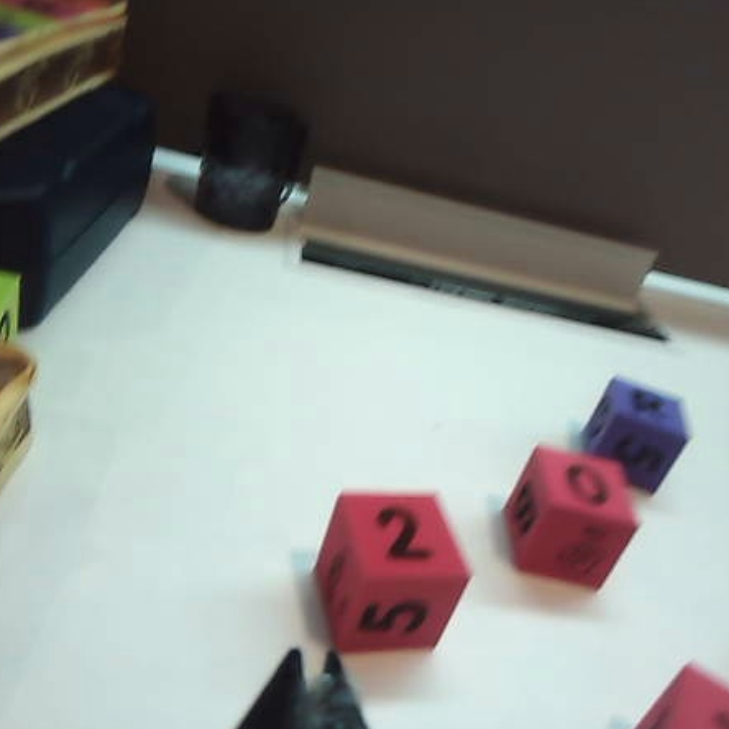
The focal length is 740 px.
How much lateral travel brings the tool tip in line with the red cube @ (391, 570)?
The side offset from the fingertips to the red cube @ (391, 570) works out to 11 millimetres to the right.
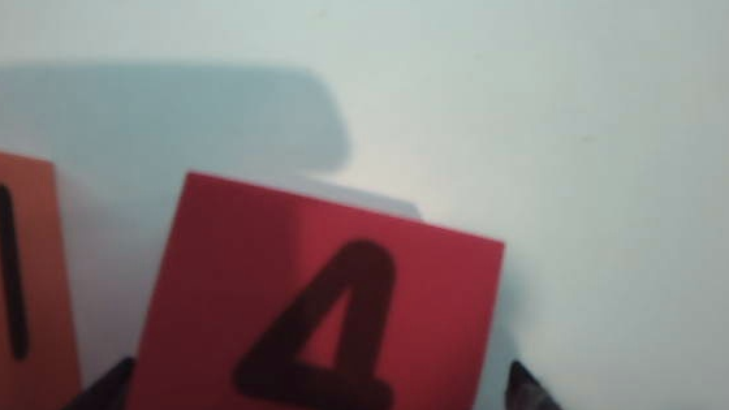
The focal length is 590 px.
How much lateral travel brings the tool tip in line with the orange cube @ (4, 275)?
The side offset from the fingertips to the orange cube @ (4, 275) works out to 57 millimetres to the left.
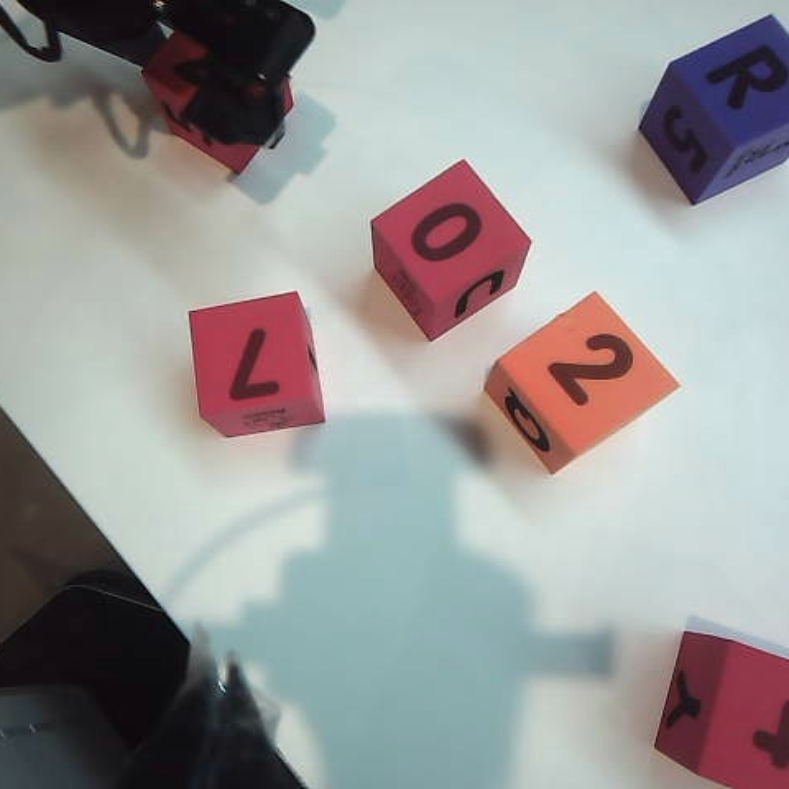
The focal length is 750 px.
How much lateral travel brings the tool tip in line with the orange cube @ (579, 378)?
The side offset from the fingertips to the orange cube @ (579, 378) works out to 122 millimetres to the right.
